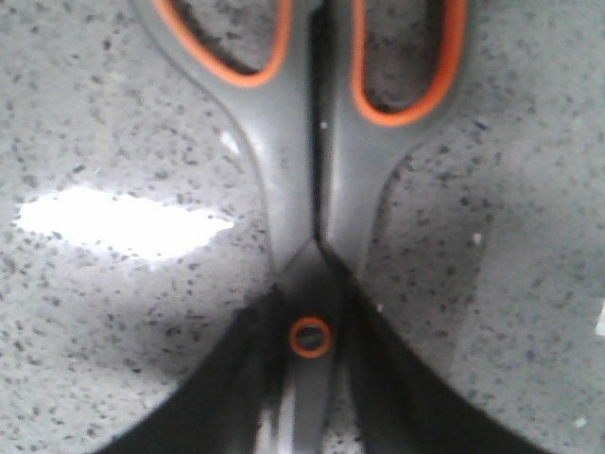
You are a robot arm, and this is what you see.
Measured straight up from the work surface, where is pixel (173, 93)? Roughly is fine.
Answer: Approx. 0 cm
